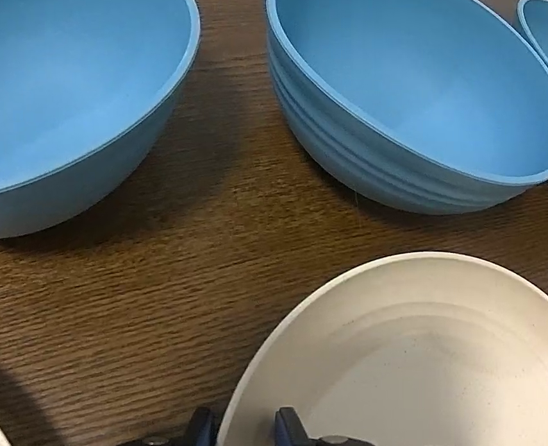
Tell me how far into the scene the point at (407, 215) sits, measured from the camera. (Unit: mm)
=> 230 mm
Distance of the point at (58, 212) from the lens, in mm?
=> 150 mm
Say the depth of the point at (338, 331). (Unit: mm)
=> 175 mm
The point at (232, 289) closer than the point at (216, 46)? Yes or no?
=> Yes
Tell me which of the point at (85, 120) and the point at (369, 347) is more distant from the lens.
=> The point at (85, 120)
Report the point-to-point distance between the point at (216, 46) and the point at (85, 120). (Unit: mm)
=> 94 mm
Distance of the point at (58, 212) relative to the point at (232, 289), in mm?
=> 75 mm
